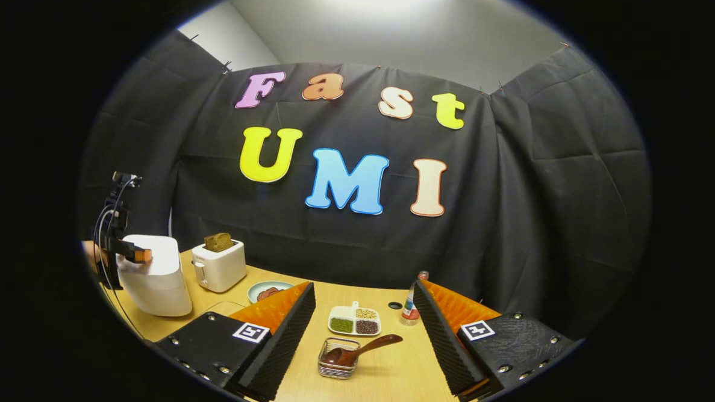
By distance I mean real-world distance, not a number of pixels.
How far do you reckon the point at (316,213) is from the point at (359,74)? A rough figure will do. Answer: 949 millimeters
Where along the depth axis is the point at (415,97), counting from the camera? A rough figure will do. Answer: 912 millimeters
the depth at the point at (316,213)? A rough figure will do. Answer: 854 millimeters
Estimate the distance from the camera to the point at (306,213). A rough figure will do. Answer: 855 millimeters
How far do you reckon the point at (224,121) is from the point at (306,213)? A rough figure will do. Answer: 806 millimeters
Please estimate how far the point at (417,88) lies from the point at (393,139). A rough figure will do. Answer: 461 millimeters
